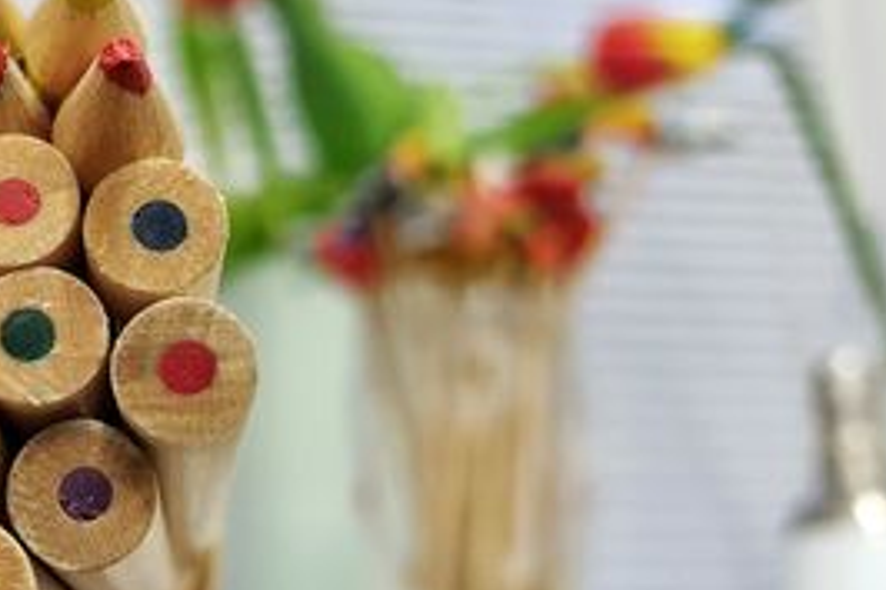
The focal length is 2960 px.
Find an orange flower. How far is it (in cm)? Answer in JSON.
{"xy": [654, 51], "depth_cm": 67.7}
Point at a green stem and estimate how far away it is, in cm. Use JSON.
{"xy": [251, 101], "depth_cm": 68.4}
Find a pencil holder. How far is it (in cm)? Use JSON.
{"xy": [481, 498], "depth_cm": 65.3}
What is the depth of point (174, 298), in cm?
39.6
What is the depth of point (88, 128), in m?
0.40
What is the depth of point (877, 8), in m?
0.68
